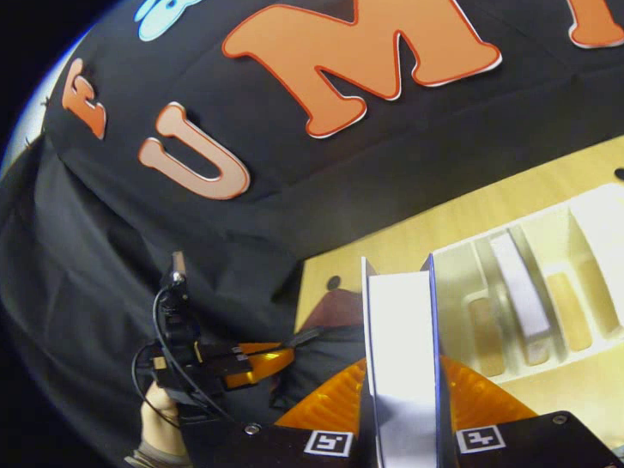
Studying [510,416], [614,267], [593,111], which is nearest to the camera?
[510,416]

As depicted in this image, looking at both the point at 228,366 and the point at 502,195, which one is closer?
the point at 228,366

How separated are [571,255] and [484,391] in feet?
1.50

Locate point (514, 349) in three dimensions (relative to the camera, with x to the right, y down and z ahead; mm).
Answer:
(351, 244, 361)

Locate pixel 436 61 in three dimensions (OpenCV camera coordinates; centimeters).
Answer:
(16.6, -31.2, 32.2)

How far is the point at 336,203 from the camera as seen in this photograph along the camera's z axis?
67.1 cm

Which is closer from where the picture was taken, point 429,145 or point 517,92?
point 517,92

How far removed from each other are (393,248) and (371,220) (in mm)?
106

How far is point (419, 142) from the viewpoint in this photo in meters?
0.49

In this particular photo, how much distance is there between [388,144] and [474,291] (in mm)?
376

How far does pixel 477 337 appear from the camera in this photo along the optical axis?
0.42 meters

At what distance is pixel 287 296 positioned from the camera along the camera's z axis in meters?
0.94

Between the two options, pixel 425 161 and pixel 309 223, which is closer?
pixel 425 161

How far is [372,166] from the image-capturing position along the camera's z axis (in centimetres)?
55.4

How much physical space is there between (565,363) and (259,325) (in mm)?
956

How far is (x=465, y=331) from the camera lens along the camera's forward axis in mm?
446

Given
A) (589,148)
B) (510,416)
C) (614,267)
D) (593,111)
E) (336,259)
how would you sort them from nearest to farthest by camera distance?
(510,416) → (614,267) → (593,111) → (589,148) → (336,259)

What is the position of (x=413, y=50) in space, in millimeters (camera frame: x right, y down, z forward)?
(124, -321, 313)

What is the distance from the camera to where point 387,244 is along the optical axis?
74.7cm

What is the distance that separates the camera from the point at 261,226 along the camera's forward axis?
749 mm

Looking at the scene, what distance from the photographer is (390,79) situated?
369 millimetres

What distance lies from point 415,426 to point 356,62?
1.578 feet

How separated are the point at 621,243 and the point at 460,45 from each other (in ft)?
1.38
